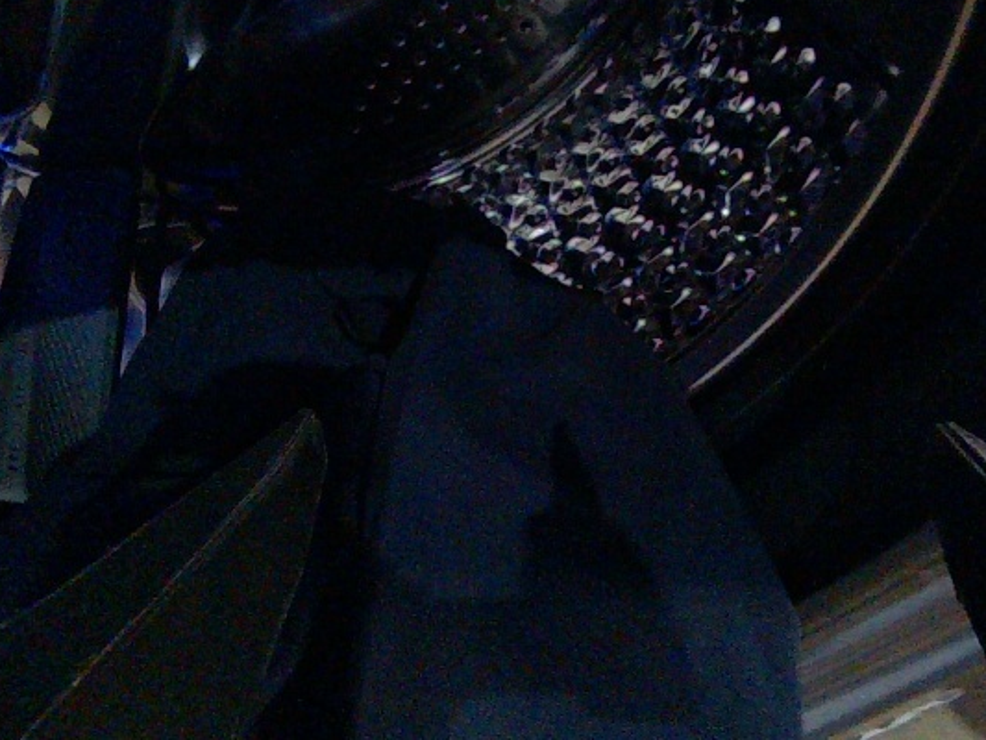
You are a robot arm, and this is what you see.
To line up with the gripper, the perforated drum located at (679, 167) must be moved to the left in this image.
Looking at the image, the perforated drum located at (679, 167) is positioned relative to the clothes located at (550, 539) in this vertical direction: up.
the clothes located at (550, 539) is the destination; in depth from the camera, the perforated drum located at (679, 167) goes closer
